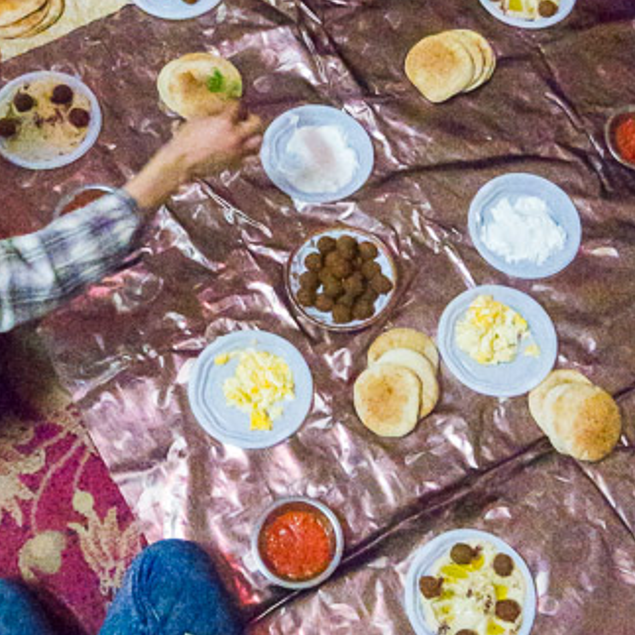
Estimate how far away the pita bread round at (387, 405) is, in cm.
232.8
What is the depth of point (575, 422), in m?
2.314
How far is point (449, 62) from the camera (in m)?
2.725
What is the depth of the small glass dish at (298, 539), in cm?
224.2
